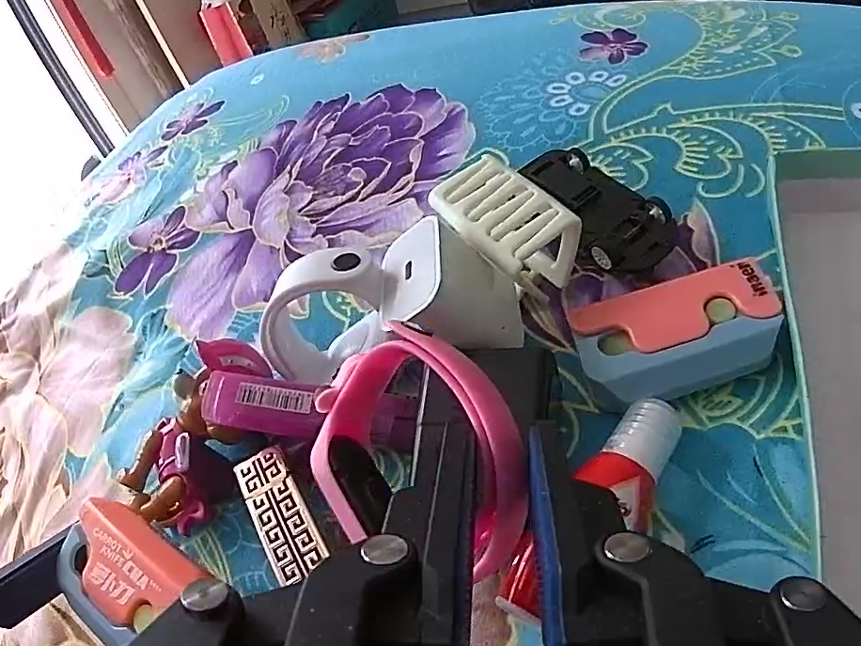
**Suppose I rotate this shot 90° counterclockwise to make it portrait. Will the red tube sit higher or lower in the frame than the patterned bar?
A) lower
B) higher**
B)

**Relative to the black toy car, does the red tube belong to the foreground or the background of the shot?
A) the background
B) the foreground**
B)

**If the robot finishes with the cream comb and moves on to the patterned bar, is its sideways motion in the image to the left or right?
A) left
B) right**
A)

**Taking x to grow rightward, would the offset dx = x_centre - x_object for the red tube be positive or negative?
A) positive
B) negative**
B)

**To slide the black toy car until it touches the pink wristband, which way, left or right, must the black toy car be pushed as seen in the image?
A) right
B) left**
B)

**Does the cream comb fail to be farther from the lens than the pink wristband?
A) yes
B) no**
B)

